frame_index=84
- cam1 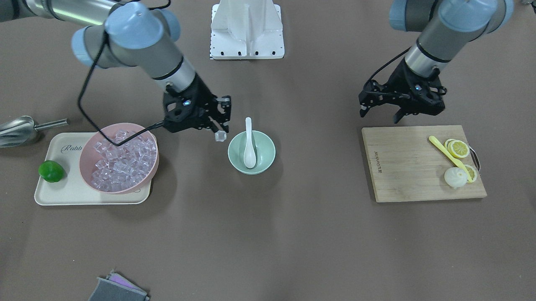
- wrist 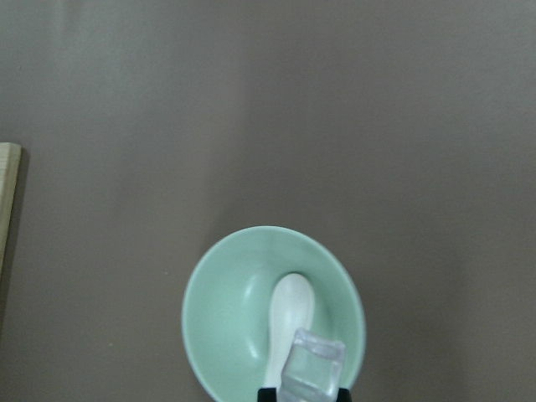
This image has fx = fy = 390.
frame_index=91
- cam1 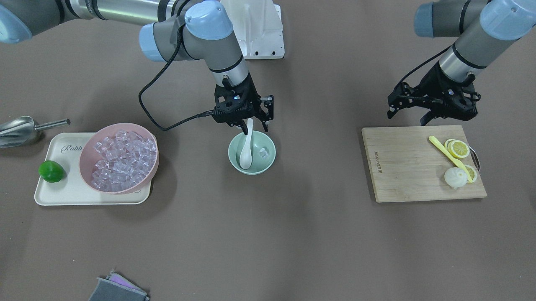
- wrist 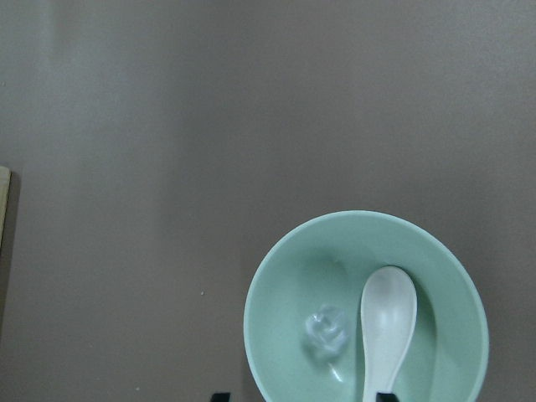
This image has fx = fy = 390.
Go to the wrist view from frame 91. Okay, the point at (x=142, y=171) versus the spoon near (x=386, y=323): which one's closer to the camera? The spoon near (x=386, y=323) is nearer.
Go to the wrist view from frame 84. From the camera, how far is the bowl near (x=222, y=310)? I'd estimate 312 millimetres.
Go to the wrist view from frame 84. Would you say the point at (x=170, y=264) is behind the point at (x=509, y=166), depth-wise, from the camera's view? yes
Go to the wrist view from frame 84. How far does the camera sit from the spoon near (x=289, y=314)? That's 304 millimetres.
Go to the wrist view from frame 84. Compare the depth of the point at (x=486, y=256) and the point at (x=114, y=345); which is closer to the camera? The point at (x=486, y=256) is nearer the lens.
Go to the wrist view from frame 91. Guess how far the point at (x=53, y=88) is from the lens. It's about 406 millimetres away.
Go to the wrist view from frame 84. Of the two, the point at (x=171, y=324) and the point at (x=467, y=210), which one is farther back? That would be the point at (x=171, y=324).
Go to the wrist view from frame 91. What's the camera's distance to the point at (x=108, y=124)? 373 millimetres, roughly.
